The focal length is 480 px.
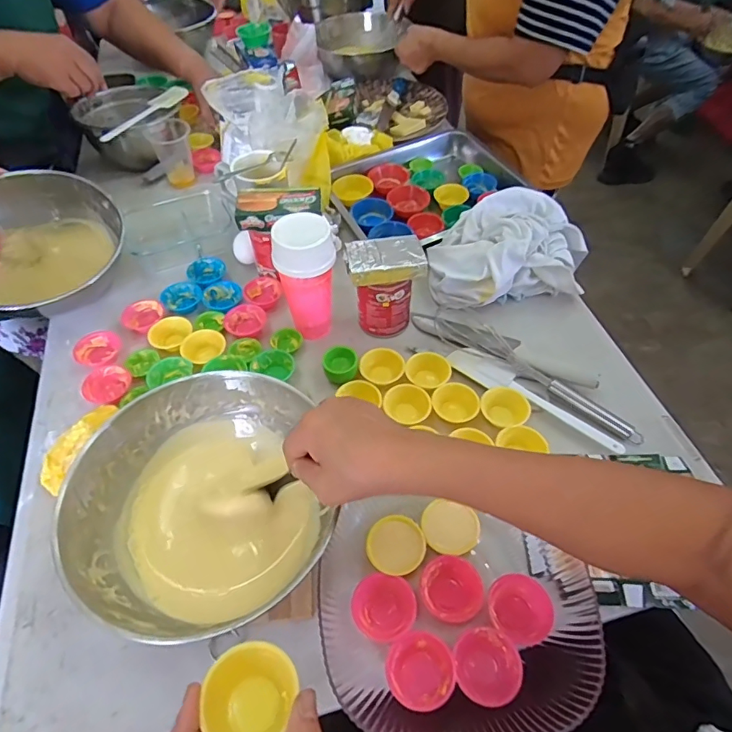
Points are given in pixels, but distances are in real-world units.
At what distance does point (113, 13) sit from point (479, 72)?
0.71 metres

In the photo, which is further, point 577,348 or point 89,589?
point 577,348

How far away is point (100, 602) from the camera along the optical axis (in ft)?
1.26

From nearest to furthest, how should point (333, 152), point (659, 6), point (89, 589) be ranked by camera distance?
point (89, 589) < point (333, 152) < point (659, 6)

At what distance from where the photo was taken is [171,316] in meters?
0.66

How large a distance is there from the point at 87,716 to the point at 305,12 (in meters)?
1.41

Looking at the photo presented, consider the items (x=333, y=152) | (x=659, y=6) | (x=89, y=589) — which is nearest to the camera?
(x=89, y=589)

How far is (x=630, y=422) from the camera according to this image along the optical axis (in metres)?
0.56

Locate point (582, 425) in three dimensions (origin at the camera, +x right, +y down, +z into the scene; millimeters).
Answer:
(252, 69, 562)

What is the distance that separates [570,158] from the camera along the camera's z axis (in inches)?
40.65

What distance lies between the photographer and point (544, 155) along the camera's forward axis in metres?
1.03

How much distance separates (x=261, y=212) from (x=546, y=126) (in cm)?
67.5

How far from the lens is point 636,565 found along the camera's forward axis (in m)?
0.32

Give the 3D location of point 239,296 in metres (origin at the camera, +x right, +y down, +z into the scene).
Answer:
(-0.187, -0.103, 0.719)

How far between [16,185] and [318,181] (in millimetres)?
449

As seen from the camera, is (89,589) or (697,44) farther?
(697,44)

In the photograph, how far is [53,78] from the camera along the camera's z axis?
71.7cm

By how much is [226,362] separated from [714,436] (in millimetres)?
1503

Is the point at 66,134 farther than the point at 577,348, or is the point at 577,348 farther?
the point at 66,134

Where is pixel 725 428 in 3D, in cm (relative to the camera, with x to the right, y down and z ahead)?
(106.8, 18.7, 143.5)

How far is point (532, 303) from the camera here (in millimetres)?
695

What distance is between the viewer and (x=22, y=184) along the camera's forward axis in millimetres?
695

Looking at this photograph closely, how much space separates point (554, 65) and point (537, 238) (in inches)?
17.60
